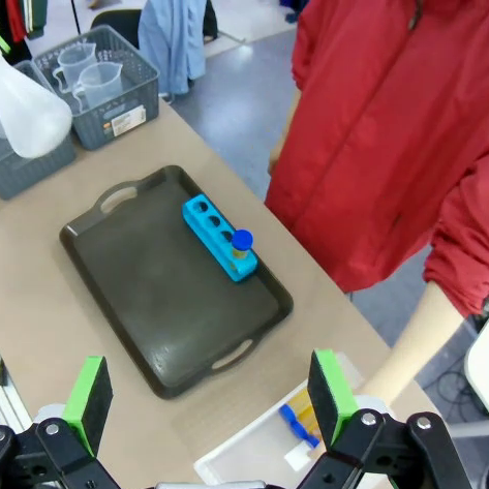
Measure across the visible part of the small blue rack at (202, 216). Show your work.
Actual span ≈ 17.5 cm
Edges: (190, 200), (249, 274)
Span in pixels = √((249 - 190)² + (274 - 200)²) = 95 px
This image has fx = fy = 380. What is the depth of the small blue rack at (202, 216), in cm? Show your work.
Distance = focal length × actual span / span in pixels = 380 × 17.5 / 95 = 70.0 cm
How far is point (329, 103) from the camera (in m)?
0.530
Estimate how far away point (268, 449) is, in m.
0.561
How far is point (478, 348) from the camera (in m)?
0.616
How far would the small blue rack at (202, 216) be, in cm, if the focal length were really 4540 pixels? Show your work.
Distance = focal length × actual span / span in pixels = 4540 × 17.5 / 95 = 836.3 cm
